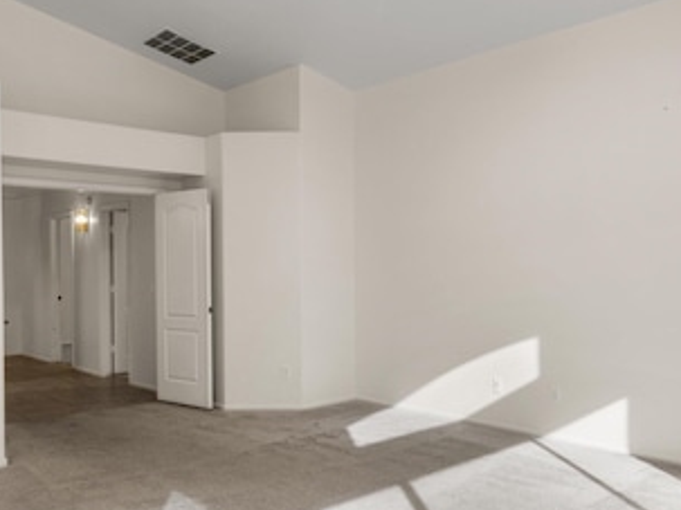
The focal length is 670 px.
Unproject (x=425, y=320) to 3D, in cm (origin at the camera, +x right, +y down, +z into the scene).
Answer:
(85, 65, 650)

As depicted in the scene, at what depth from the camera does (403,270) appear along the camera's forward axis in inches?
266

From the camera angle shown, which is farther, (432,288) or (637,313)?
(432,288)

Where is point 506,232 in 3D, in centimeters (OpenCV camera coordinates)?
(145, -18, 576)

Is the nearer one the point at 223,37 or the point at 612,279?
the point at 612,279

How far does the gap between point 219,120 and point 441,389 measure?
4084 millimetres

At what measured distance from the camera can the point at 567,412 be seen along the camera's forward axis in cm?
518

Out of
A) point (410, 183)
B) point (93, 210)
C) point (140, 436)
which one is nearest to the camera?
point (140, 436)

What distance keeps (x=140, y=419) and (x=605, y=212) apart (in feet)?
14.9

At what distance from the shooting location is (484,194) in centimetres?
598

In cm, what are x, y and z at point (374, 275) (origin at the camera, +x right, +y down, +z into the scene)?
(38, 23, 712)

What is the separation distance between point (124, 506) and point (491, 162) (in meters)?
3.99

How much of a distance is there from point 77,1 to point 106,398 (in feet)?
13.4

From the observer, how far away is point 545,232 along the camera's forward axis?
545 cm

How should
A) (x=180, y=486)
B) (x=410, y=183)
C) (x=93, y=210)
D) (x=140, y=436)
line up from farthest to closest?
(x=93, y=210) > (x=410, y=183) > (x=140, y=436) > (x=180, y=486)

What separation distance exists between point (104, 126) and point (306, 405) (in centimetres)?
331

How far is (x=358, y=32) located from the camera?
6226 millimetres

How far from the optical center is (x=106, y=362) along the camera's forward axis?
9.44m

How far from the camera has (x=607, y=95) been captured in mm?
5053

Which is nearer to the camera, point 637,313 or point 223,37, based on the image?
point 637,313

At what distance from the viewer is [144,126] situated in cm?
749

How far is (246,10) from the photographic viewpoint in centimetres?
618

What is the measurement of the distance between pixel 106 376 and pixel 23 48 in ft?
14.6
